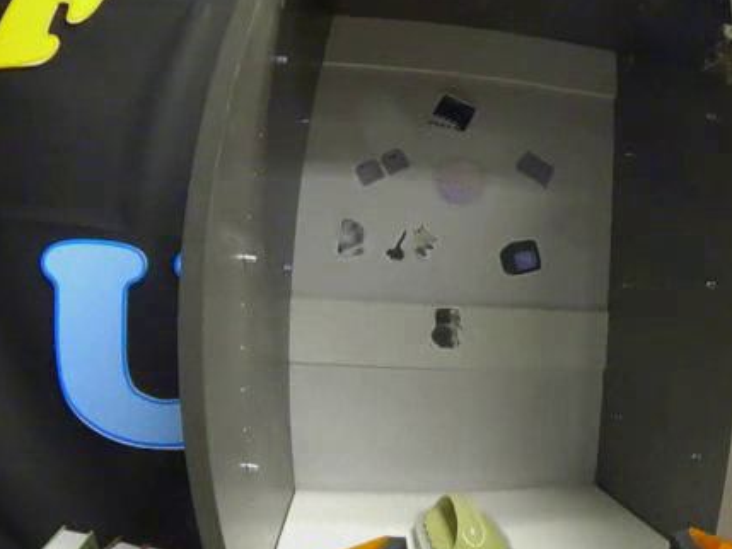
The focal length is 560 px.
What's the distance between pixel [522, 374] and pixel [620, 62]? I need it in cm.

46.4 centimetres

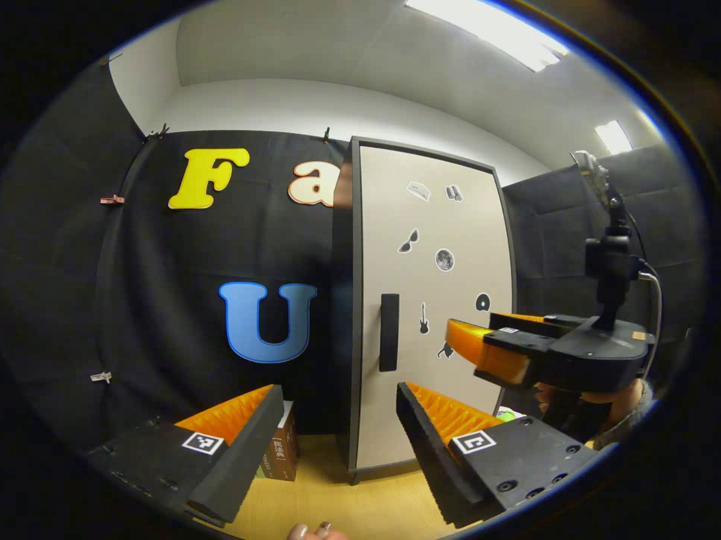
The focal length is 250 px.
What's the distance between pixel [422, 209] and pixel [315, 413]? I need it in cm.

83.7 centimetres

